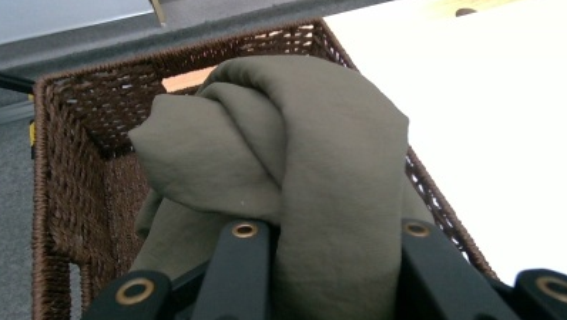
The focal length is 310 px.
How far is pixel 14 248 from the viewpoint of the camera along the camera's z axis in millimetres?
875

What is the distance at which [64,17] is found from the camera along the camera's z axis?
117.6 cm

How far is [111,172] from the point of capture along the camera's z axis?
328mm

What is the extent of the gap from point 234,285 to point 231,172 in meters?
0.034

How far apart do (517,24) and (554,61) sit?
8.8 centimetres

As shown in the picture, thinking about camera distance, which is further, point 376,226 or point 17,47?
point 17,47

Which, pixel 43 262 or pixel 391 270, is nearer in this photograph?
pixel 391 270

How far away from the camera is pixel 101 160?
325mm

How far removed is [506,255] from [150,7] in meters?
1.448

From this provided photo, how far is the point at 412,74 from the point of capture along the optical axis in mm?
436

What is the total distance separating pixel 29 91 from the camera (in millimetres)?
1023

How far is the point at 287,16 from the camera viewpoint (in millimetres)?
1428

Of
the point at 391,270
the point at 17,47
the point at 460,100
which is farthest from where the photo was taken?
the point at 17,47

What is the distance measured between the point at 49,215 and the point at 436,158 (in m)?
0.379

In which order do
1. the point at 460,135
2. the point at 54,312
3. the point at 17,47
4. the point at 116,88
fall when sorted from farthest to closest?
the point at 17,47 > the point at 460,135 > the point at 116,88 > the point at 54,312

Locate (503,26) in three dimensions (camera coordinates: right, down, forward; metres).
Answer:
(0.357, -0.217, 0.503)

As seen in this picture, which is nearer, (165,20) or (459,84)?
(459,84)

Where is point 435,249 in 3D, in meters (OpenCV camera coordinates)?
(0.034, 0.020, 0.068)

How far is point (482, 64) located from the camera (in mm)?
454

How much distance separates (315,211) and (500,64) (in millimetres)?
521

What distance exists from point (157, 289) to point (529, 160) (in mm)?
450

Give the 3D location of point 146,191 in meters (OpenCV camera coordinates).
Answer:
(-0.144, 0.033, 0.320)

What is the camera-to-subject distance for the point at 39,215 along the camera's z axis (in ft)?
0.628
